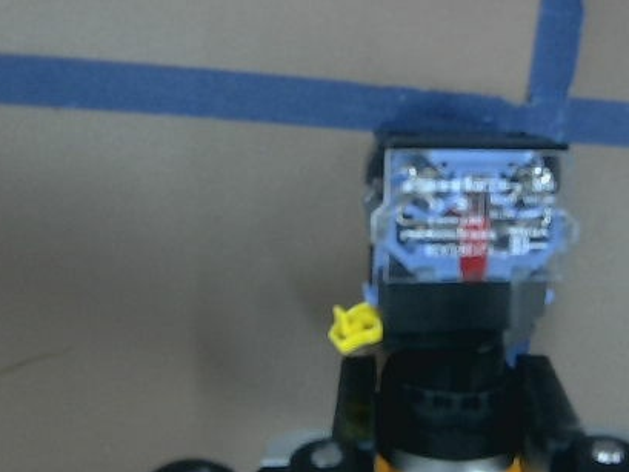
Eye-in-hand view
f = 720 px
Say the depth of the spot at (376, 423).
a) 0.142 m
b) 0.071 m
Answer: a
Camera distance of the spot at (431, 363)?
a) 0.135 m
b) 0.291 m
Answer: a
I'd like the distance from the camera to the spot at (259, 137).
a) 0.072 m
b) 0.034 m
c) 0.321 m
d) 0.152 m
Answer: d
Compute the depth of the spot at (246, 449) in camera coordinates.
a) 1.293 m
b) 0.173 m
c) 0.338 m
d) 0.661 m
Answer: b
